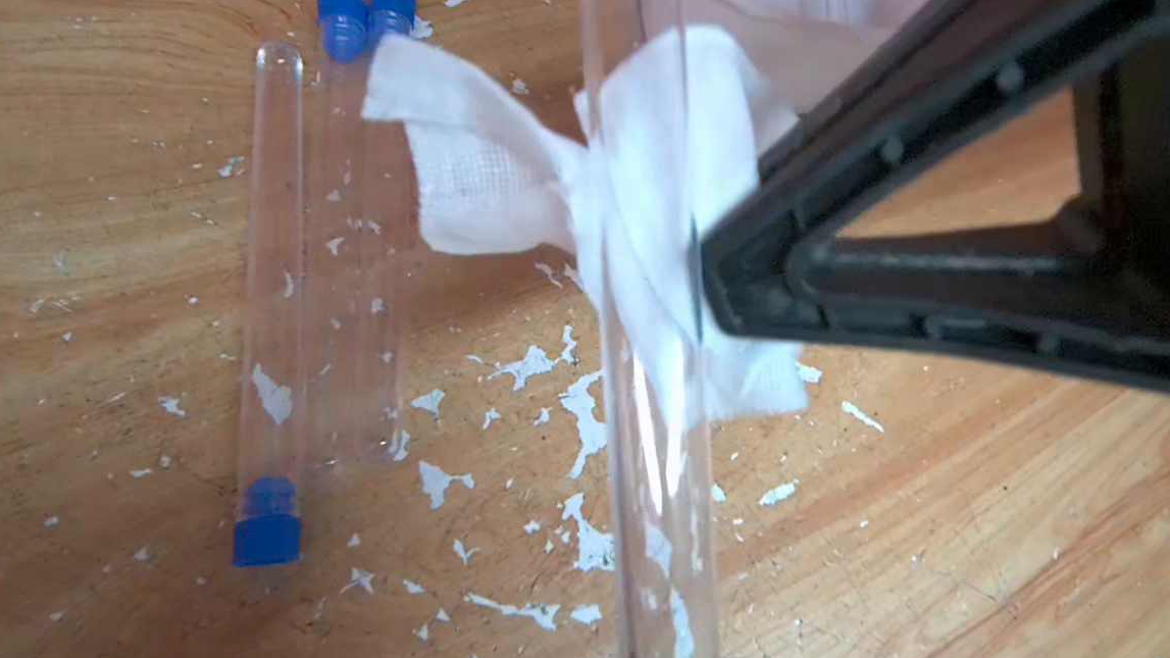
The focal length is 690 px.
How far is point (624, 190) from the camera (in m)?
0.10
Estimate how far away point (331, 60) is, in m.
0.25
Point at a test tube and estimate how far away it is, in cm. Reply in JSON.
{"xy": [274, 275], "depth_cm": 21.4}
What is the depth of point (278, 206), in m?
0.22
